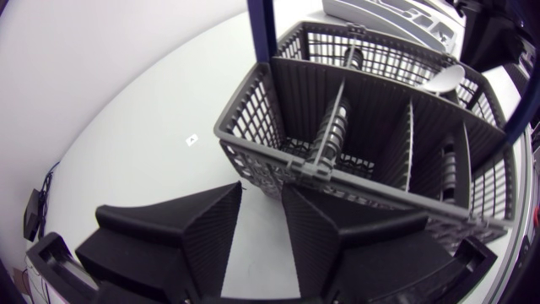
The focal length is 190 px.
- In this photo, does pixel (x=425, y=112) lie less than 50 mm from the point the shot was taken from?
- No.
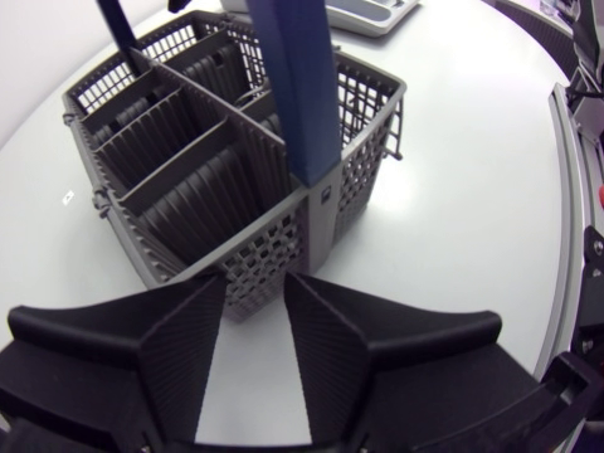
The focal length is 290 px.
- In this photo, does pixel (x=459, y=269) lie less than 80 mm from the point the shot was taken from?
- No.
